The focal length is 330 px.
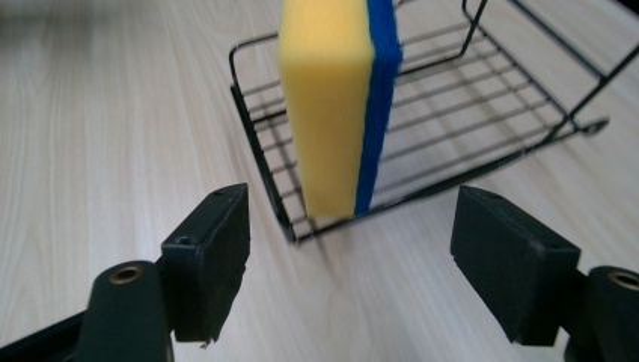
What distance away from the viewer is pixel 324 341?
181 millimetres

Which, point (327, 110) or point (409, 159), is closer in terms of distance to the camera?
point (327, 110)

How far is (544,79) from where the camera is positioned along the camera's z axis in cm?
27.4

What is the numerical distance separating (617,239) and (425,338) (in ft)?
0.46

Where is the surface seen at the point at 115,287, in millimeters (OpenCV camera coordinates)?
(-38, 20, 61)

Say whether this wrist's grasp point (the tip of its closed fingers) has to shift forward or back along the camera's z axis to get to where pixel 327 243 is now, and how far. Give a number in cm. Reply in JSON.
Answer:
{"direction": "forward", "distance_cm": 9.8}

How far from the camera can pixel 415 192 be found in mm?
224

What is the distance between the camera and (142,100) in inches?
11.08

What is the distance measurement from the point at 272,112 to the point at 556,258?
23.0cm

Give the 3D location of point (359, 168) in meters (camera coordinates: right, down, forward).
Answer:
(0.016, -0.005, 0.132)

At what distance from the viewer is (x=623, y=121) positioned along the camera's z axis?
25.0 cm

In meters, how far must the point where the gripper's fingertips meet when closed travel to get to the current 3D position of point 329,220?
0.11

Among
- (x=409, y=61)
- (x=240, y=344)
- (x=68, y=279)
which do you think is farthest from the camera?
(x=409, y=61)

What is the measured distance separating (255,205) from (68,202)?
0.14 meters

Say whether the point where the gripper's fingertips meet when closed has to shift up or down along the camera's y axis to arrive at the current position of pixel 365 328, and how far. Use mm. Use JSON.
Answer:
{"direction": "down", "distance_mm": 77}

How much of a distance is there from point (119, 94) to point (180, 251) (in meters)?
0.28

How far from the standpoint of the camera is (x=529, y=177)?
0.23m

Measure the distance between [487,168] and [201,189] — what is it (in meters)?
0.20

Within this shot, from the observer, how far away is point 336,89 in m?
0.10

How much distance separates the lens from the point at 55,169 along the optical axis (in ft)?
0.81

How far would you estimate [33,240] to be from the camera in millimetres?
220

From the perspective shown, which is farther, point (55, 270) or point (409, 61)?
point (409, 61)

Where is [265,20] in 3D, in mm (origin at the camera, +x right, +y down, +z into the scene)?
(-53, -161, 328)

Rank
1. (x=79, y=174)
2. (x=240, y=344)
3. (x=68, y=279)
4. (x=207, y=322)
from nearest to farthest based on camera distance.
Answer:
(x=207, y=322)
(x=240, y=344)
(x=68, y=279)
(x=79, y=174)

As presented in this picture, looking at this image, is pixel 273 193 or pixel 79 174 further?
pixel 79 174

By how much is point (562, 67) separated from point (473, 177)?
14.8 centimetres

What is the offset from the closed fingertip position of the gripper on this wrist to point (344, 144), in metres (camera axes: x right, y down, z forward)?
(0.000, -0.020, 0.006)
